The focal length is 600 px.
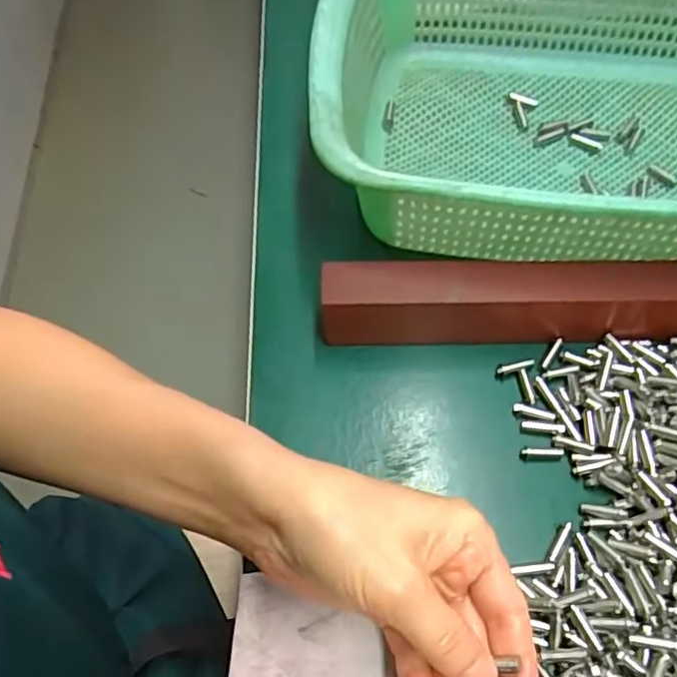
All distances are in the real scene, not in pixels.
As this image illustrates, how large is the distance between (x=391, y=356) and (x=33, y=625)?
0.206 m

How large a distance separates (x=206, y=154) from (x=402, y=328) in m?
1.613

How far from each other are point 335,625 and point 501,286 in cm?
18.3

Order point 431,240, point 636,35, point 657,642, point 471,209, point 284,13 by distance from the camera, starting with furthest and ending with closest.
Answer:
point 284,13 → point 636,35 → point 431,240 → point 471,209 → point 657,642

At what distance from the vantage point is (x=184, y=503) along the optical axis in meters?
0.240

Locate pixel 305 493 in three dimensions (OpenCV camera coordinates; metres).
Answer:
(-0.011, 0.056, 0.209)

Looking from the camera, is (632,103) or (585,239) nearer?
(585,239)

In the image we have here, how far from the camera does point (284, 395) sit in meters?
0.331

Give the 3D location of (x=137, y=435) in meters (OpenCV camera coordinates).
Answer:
(-0.081, 0.042, 0.250)

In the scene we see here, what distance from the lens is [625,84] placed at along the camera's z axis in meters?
0.431

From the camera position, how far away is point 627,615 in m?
0.229

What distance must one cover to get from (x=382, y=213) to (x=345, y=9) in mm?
119

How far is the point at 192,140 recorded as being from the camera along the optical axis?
70.46 inches

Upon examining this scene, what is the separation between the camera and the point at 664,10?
0.407m

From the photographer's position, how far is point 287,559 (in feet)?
0.699

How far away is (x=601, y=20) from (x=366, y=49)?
157 mm

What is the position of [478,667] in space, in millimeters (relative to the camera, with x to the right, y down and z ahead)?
(49, 116, 191)

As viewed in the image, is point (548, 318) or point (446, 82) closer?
point (548, 318)

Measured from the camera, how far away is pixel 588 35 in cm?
42.7

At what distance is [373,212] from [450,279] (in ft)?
0.184

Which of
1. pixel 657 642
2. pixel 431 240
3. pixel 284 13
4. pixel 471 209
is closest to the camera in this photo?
pixel 657 642

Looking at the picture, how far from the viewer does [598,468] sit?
10.88 inches

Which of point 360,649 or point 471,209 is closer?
point 360,649
